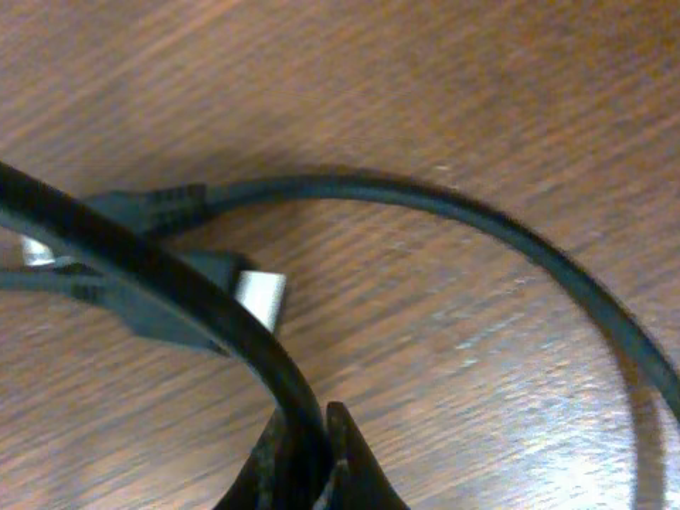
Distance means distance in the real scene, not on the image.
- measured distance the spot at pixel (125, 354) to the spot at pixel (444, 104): 9.9 centimetres
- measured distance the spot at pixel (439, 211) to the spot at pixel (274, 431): 6.1 centimetres
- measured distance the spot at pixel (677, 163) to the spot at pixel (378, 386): 8.4 centimetres
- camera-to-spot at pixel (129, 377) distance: 11.3 centimetres
